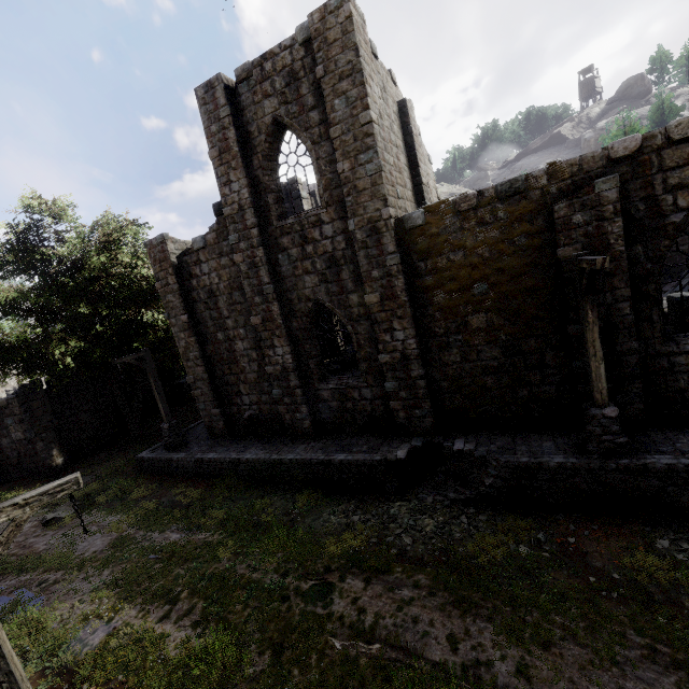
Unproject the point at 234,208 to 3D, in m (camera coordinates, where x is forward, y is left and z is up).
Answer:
(12.20, 3.91, 4.82)

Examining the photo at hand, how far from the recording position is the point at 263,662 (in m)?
6.30

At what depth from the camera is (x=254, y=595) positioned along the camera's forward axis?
7918 mm

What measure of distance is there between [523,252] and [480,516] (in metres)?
6.99

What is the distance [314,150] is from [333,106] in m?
1.32

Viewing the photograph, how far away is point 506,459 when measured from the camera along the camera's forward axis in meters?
8.85

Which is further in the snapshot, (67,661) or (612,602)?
(67,661)

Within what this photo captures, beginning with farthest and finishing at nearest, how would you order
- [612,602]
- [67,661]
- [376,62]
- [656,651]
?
[376,62], [67,661], [612,602], [656,651]

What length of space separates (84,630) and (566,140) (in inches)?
3607

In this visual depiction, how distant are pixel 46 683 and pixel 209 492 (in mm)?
6017

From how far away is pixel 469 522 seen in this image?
870 cm

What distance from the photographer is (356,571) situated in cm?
796

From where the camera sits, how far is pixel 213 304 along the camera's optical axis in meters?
14.2

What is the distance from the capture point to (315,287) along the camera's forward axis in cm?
1198

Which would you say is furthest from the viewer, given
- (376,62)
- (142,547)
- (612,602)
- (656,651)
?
(376,62)

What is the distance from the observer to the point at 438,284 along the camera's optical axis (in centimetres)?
1030

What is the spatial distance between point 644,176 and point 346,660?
11.8m

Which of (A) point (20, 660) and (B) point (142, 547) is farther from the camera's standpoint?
(B) point (142, 547)

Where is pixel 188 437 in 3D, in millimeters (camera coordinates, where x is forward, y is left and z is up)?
(17172, 7754, -4642)

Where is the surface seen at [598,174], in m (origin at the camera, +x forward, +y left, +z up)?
(8.18, -6.02, 4.03)

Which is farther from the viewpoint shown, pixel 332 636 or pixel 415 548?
pixel 415 548

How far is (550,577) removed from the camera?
22.5 ft

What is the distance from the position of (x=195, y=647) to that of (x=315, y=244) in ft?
35.0
